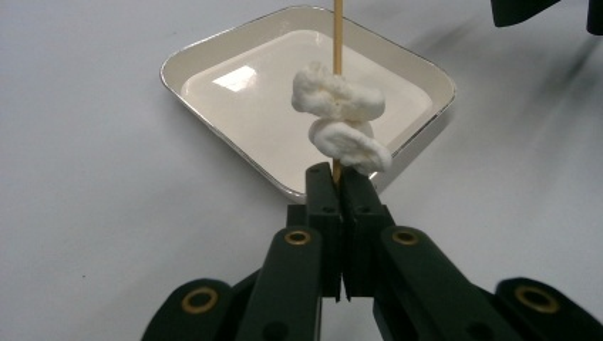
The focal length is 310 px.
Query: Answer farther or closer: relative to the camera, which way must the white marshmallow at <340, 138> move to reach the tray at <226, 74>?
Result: farther
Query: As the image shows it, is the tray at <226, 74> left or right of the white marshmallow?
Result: left
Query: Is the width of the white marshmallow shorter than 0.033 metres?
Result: yep
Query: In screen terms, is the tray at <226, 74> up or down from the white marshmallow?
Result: up
